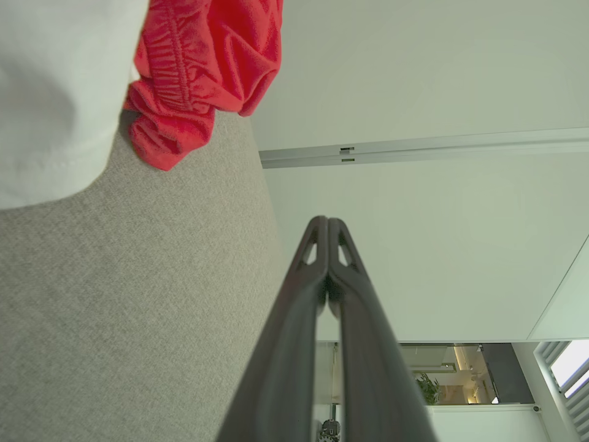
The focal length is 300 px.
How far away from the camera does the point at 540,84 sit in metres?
0.542

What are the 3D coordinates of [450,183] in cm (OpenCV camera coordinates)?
(39.9, -9.7, 73.3)

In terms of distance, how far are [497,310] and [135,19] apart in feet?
4.269

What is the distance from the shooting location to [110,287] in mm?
160

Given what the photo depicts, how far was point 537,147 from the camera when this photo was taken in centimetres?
62.3

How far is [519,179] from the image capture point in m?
0.691

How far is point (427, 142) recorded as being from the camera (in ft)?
2.190

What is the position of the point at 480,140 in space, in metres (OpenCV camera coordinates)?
(0.424, -0.183, 0.641)

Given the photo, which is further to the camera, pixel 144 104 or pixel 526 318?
pixel 526 318

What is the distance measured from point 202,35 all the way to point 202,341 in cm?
20.9

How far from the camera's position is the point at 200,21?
0.443 ft

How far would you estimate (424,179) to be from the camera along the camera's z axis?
739 mm

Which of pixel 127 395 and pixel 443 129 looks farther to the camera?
pixel 443 129

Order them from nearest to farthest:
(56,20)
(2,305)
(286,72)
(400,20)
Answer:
(56,20) < (2,305) < (400,20) < (286,72)

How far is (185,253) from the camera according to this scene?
218mm

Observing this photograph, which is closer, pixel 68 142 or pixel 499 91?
pixel 68 142

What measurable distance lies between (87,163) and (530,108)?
77.2 cm

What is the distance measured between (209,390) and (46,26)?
0.259 meters

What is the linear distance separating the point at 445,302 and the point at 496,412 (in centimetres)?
287.5

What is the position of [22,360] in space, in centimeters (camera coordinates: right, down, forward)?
(-10.9, 5.6, 12.2)

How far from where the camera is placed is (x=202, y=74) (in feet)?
0.489

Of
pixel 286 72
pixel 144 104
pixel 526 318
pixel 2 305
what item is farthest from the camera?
pixel 526 318

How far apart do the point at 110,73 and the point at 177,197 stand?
0.413 feet
